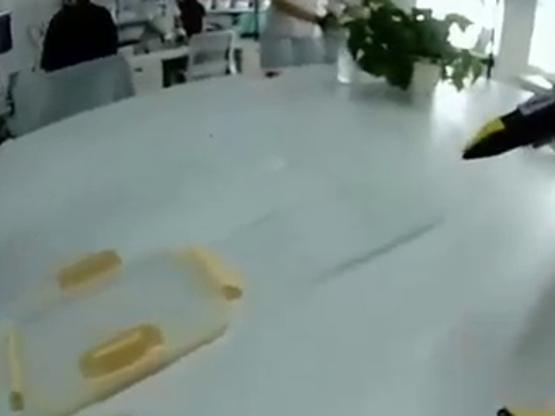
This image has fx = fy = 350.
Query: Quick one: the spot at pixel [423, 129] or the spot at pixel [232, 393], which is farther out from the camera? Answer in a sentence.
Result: Of the spot at pixel [232, 393] and the spot at pixel [423, 129], the more remote from the camera is the spot at pixel [423, 129].
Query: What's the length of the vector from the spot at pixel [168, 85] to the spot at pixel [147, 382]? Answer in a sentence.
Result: The vector from the spot at pixel [168, 85] to the spot at pixel [147, 382] has a length of 305.3 centimetres.
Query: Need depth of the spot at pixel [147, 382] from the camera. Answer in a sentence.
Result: Looking through the camera, the spot at pixel [147, 382] is about 19.4 centimetres away.
